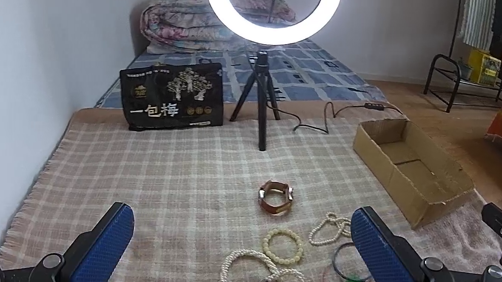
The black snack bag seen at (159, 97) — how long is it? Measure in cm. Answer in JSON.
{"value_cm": 23.4}
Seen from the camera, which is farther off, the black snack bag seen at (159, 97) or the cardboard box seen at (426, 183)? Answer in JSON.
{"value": "black snack bag"}
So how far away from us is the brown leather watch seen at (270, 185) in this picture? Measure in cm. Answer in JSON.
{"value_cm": 43.8}
